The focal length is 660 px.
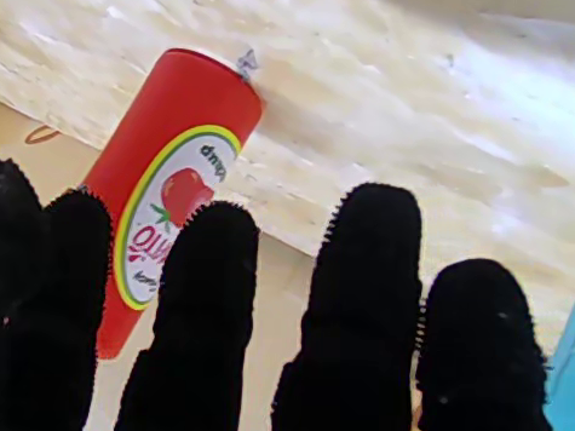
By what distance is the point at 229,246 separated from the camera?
0.145 meters

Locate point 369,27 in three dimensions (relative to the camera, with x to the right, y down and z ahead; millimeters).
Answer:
(19, -49, 186)

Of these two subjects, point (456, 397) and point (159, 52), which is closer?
point (456, 397)

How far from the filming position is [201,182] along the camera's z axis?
0.801 ft

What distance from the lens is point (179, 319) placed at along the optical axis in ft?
0.448

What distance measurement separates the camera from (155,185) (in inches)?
9.21

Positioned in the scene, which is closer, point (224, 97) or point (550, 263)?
point (224, 97)

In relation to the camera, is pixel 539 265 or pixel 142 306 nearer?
pixel 142 306

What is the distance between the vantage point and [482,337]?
0.130 meters

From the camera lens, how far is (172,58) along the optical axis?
0.805 ft

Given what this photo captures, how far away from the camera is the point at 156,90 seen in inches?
9.55

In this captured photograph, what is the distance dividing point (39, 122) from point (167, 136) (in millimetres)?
300

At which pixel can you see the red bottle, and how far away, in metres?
(182, 148), 0.237 metres

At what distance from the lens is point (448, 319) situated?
13.3 centimetres

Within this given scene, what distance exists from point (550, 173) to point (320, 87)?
7.0cm

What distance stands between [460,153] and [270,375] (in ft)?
0.897

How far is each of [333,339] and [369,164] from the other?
0.150m

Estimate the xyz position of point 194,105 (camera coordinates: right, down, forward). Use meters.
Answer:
(-0.034, -0.039, 0.239)
